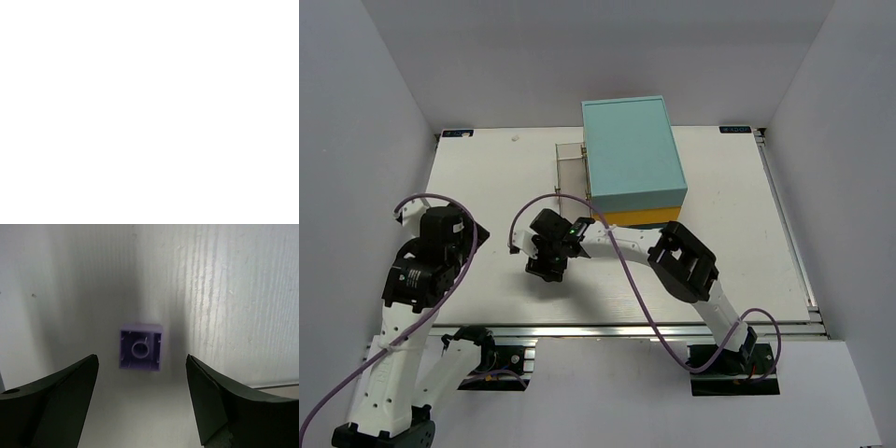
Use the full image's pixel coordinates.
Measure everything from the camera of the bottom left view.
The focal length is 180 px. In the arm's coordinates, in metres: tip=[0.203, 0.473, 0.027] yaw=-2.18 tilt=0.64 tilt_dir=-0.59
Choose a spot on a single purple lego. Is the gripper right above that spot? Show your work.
Single purple lego: at (141, 347)
Going straight down, the gripper lands at: (141, 358)
Offset right in the image: about 0.000 m
Offset up in the image: about 0.014 m
Image right, in the arm's axes = (cos(yaw), sin(yaw)) = (cos(-2.18), sin(-2.18)) = (-0.572, -0.820)
Image up, in the arm's axes = (-sin(yaw), cos(yaw)) = (0.820, -0.572)
Move = offset right * image right + offset up * image up = 0.000 * (-0.572, -0.820) + 0.014 * (0.820, -0.572) = (0.011, -0.008) m
New position = tip + move = (0.203, 0.473) + (0.011, -0.008) = (0.214, 0.465) m
Distance to move = sqrt(0.011^2 + (-0.008)^2) = 0.014 m
Lined up (within 0.02 m)? 0.014 < 0.02, so yes
